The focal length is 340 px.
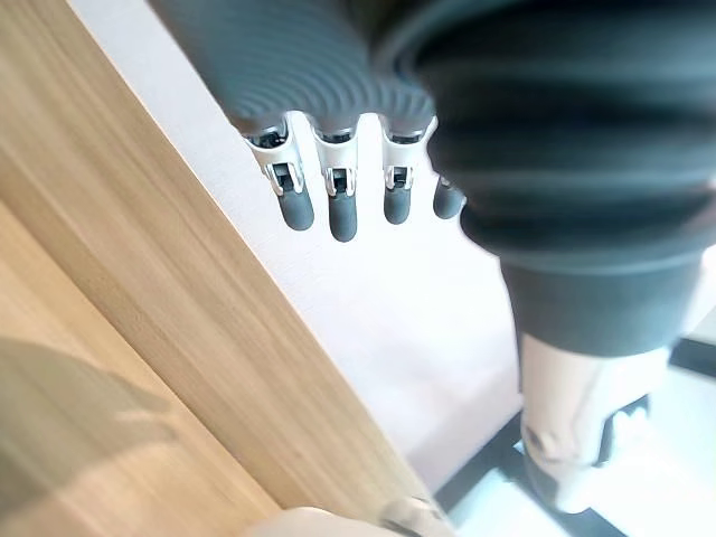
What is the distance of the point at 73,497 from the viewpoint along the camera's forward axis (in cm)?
7.8

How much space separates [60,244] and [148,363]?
0.057 metres

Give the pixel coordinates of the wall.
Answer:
(369,303)

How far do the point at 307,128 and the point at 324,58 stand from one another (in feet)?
0.507

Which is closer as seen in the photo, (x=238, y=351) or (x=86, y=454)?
(x=86, y=454)

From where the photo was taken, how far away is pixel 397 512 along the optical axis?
8.18 inches

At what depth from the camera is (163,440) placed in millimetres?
123

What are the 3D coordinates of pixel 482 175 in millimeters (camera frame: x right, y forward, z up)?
(17, 49, 15)

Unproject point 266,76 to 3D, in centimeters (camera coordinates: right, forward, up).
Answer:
(-2.0, 6.8, 4.1)

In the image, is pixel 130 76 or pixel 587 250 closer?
pixel 587 250

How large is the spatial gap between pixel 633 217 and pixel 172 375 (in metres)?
0.168

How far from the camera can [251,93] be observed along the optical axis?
73 millimetres

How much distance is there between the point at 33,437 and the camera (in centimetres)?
7.7

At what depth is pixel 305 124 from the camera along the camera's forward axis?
205 millimetres

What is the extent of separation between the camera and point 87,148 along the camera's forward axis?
0.132 meters

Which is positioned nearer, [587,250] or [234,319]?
[587,250]

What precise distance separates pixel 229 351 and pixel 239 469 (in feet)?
0.186

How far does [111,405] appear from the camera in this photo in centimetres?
10.8
